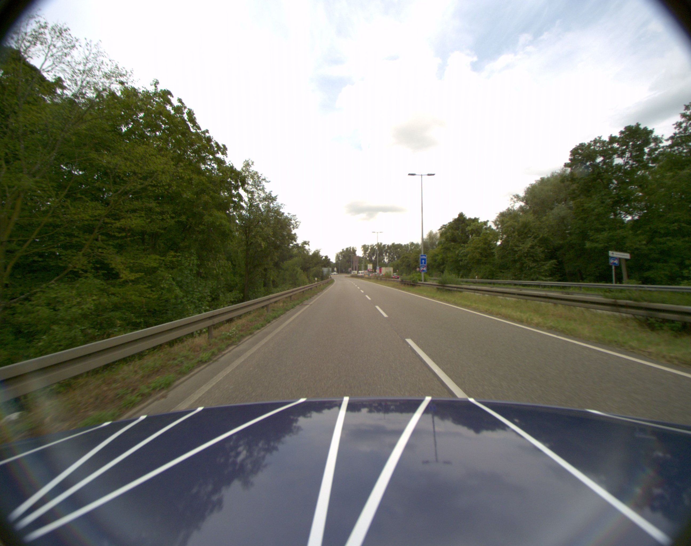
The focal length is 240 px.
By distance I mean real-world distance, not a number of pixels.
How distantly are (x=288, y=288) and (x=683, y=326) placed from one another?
2409cm

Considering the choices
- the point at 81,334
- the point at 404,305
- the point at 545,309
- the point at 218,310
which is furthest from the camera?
the point at 218,310

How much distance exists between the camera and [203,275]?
12307 millimetres

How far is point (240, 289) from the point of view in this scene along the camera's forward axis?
1811 cm

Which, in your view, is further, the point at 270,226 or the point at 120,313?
the point at 270,226

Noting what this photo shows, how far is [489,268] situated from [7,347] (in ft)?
150

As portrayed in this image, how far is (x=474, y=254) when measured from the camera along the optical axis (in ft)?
136

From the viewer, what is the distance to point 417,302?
1272 centimetres

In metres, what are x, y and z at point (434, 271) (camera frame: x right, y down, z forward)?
(22.48, -1.02, 61.90)

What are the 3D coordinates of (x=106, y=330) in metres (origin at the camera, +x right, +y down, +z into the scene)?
(-6.62, 1.51, 6.69)

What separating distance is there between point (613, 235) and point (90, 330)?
3511 centimetres

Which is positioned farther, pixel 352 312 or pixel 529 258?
pixel 529 258

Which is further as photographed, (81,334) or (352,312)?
(352,312)

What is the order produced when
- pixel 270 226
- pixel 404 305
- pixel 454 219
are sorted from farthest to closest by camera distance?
pixel 454 219
pixel 270 226
pixel 404 305

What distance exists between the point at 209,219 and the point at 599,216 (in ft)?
120

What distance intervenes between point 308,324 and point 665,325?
8301 millimetres

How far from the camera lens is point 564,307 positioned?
272 inches

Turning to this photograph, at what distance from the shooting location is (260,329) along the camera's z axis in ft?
23.5

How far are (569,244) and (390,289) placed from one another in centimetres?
2783

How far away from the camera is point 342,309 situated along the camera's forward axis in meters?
11.4

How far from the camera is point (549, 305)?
748 centimetres

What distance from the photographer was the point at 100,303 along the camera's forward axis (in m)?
6.65

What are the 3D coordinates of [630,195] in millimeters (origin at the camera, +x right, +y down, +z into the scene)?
(25446, -7181, 21742)
